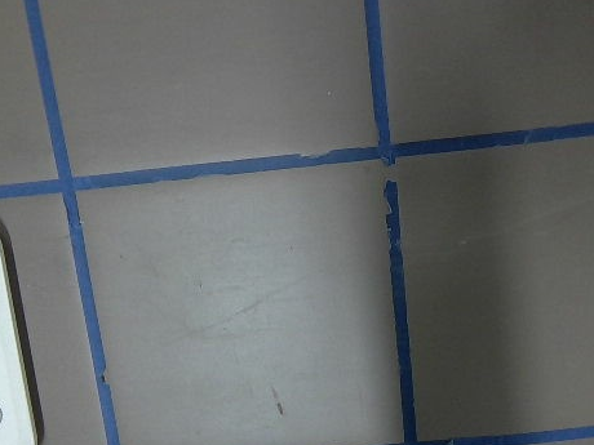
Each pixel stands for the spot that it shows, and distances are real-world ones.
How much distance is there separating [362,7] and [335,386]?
0.286 m

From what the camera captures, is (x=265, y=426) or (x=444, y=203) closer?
(x=444, y=203)

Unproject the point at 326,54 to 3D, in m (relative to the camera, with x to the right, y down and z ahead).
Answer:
(0.021, -0.120, 0.437)

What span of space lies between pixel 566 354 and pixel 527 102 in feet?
0.645

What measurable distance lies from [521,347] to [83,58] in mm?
394

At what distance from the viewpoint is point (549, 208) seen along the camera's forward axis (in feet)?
1.445

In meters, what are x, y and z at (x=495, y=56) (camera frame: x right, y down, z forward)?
(0.142, -0.119, 0.429)

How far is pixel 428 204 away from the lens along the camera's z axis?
44.6 cm

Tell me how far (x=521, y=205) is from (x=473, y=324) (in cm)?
9.8

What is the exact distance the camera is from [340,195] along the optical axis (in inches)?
17.71

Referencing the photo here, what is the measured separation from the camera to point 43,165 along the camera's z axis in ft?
1.515

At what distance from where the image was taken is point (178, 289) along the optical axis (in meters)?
0.469

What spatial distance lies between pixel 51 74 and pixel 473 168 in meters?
0.316

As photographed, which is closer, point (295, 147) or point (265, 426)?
point (295, 147)

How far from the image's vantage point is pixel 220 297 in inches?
18.39

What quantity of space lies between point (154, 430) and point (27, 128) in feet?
0.833

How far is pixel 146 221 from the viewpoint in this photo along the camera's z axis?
463 millimetres

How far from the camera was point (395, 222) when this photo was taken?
0.450 meters

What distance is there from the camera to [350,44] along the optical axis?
0.435 m

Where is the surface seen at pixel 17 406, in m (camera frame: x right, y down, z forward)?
(-0.225, 0.149, 0.488)

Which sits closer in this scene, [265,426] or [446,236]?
[446,236]
